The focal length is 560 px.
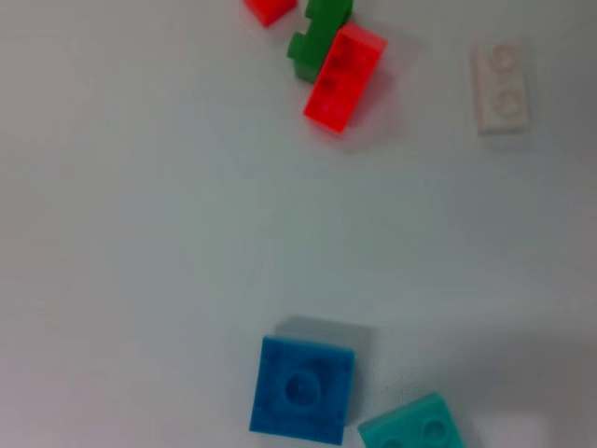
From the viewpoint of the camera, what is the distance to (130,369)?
203 mm

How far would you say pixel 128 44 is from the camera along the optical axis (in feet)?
0.692

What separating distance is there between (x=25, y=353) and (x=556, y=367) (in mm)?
189

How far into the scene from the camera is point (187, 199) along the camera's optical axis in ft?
0.680

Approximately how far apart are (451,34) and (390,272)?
0.300 feet

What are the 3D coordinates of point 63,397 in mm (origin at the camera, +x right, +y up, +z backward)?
(-85, -60, -202)

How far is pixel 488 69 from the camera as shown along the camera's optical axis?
0.208 metres

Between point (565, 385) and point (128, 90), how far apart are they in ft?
0.627

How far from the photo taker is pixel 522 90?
0.676 feet

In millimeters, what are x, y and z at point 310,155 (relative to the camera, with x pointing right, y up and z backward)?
(2, 26, -209)

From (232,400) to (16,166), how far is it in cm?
11.6

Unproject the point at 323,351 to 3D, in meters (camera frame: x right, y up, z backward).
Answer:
(0.006, -0.043, -0.194)

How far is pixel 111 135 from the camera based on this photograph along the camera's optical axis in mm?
209

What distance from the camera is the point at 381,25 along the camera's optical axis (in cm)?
21.2

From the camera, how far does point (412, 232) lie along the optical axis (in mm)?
207

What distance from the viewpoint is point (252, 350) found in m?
0.204

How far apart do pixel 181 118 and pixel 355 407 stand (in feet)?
0.403
